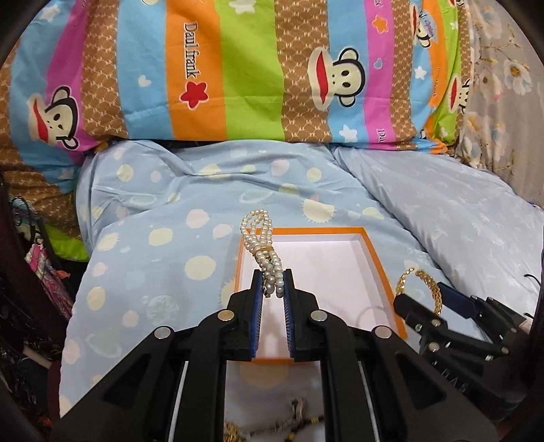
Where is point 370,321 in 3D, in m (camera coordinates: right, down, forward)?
(0.130, 0.134, 0.232)

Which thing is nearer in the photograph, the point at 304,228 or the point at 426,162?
the point at 304,228

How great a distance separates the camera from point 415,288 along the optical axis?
263 millimetres

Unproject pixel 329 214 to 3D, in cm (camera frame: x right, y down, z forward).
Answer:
(11.0, -1.2, 38.7)

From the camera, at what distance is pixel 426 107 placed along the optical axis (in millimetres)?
580

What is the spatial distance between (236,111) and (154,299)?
0.440m

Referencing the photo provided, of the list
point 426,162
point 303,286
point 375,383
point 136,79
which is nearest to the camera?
point 375,383

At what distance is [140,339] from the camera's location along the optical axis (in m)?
0.203

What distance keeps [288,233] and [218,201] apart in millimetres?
165

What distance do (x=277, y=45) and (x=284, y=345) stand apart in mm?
603

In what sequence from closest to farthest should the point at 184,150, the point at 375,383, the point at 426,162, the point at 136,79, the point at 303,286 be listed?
the point at 375,383
the point at 303,286
the point at 136,79
the point at 184,150
the point at 426,162

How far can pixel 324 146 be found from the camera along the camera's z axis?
1.909ft

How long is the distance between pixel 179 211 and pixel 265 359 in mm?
327

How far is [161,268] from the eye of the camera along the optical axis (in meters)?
0.299

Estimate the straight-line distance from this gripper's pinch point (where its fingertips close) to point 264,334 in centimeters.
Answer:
14.2

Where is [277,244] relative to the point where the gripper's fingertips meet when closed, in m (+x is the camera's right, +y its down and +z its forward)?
(0.009, 0.005, 0.212)

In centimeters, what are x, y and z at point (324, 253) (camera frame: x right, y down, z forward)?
(8.5, 5.3, 32.9)

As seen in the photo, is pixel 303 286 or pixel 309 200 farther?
pixel 309 200

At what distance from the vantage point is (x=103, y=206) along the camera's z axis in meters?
0.407

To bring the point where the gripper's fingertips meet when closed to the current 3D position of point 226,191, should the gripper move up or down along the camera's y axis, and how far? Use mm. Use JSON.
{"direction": "up", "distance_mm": 95}

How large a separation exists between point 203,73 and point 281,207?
1.188 feet

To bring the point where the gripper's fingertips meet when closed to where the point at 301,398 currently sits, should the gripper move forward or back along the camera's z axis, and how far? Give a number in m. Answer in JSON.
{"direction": "forward", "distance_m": 0.031}

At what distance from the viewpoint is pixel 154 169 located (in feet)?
1.524

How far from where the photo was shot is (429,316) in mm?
100

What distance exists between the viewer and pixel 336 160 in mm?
576

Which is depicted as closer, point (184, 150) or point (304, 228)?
point (304, 228)

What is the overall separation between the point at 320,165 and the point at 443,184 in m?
0.400
